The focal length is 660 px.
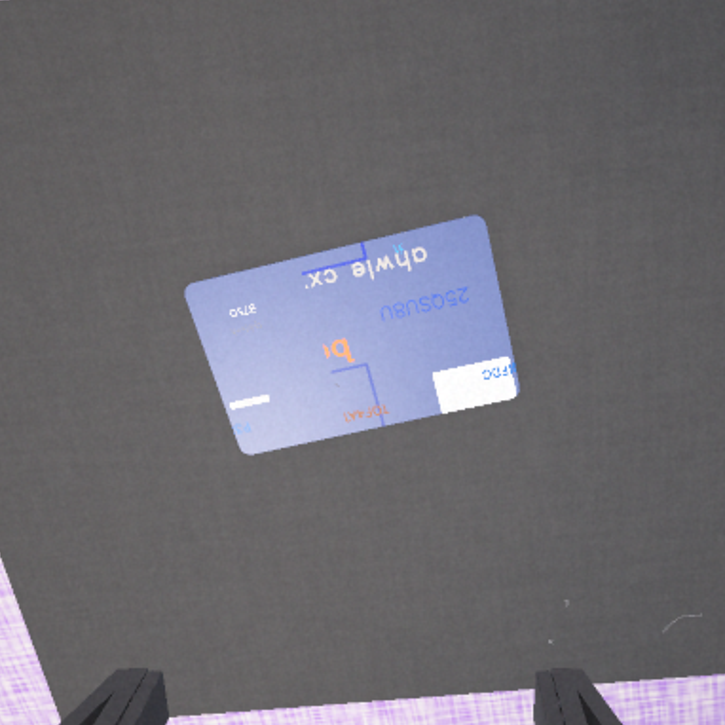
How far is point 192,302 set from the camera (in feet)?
0.629

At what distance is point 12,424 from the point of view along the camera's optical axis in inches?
8.29

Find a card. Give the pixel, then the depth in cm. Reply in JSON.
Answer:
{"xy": [357, 336], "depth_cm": 19.0}

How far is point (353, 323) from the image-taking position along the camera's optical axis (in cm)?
18.9

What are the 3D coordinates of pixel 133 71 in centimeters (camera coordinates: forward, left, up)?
(17.5, 5.7, 7.4)

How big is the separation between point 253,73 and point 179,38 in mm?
20

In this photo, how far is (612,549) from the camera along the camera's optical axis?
20.4 centimetres

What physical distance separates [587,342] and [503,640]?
107mm

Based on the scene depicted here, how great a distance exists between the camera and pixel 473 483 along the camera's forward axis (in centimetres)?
20.1

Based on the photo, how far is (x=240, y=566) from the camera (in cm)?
21.9

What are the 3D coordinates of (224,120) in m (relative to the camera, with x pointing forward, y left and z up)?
(0.176, 0.035, 0.062)

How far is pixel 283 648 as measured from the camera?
0.228m

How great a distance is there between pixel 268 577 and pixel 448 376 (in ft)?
0.299

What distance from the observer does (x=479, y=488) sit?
0.202 m
